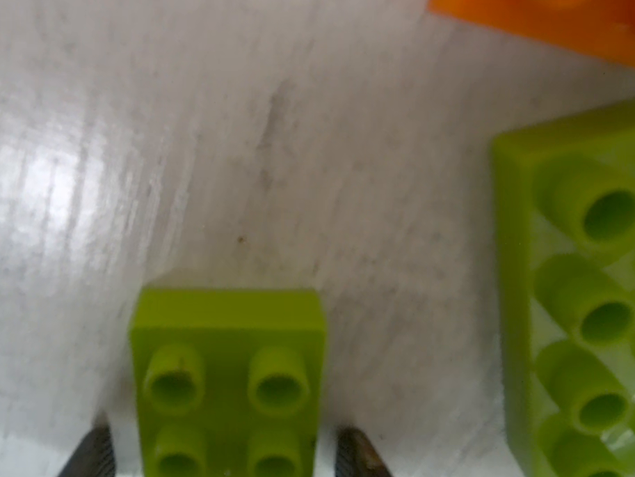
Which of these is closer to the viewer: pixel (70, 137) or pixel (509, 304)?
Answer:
pixel (70, 137)
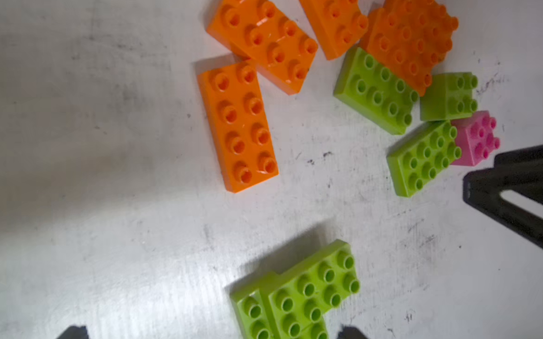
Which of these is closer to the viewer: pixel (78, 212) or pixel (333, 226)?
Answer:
pixel (78, 212)
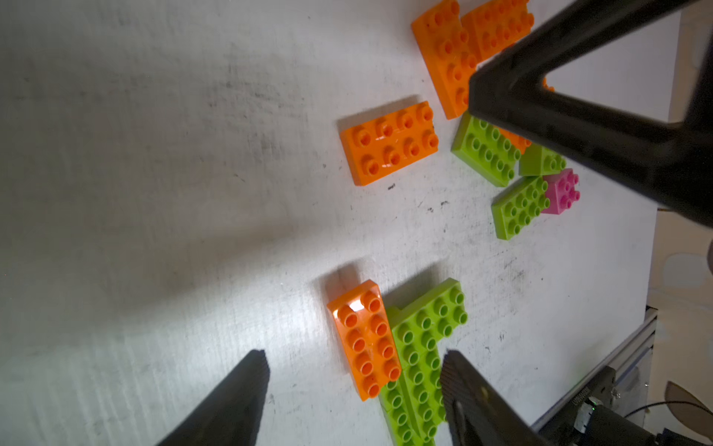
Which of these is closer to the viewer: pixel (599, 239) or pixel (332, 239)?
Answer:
pixel (332, 239)
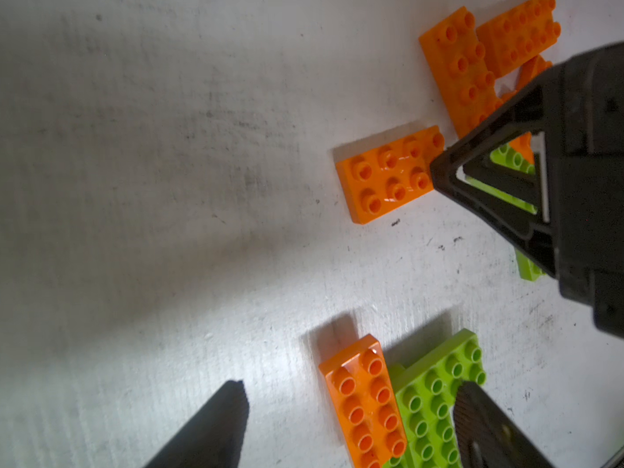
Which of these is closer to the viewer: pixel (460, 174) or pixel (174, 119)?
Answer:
pixel (174, 119)
